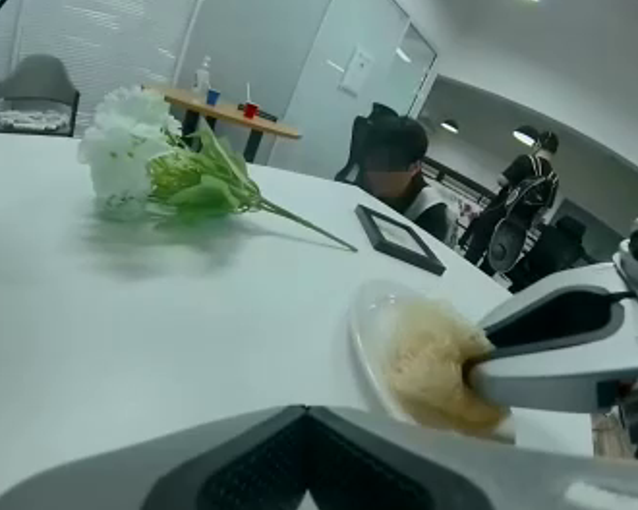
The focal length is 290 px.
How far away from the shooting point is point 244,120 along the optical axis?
1.29m

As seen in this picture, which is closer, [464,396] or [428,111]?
[464,396]

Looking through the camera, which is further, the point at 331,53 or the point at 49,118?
the point at 331,53

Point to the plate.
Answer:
[370,327]

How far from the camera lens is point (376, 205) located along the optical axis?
24.25 inches

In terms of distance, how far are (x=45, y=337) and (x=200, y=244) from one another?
0.423 ft

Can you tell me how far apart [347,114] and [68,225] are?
323.4cm

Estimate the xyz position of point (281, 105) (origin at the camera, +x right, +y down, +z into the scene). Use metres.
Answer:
(-0.323, -1.335, 2.419)

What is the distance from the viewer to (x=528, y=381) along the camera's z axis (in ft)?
0.38

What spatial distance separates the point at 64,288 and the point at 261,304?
11.7cm

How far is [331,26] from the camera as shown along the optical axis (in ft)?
7.32

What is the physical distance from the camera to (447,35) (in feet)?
10.42

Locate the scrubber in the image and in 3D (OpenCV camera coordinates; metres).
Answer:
(424, 369), at (0.051, 0.055, 0.132)

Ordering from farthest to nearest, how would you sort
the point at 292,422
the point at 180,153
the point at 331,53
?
the point at 331,53 → the point at 180,153 → the point at 292,422

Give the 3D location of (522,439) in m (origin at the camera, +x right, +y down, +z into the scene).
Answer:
(0.158, 0.139, 0.176)

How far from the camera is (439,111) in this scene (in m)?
4.08

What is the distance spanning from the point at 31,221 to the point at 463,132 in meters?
4.79

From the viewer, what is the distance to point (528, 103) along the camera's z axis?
9.183 ft

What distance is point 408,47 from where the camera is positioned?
2.98 metres
